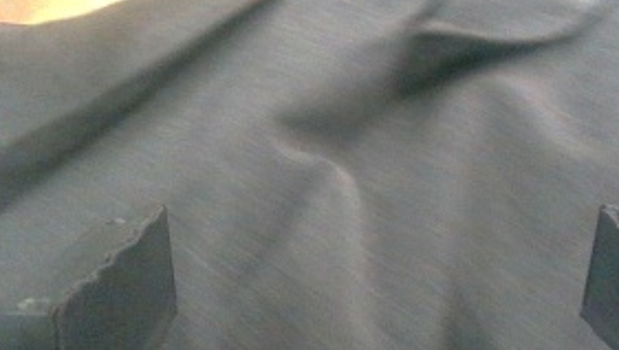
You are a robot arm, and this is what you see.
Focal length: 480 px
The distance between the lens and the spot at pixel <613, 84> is 18 centimeters.
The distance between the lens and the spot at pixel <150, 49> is 22 centimeters.
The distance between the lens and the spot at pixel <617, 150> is 17 centimeters.
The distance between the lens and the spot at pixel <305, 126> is 20 centimeters.
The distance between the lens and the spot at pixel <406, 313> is 15 centimeters.
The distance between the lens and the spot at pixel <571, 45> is 20 centimeters.
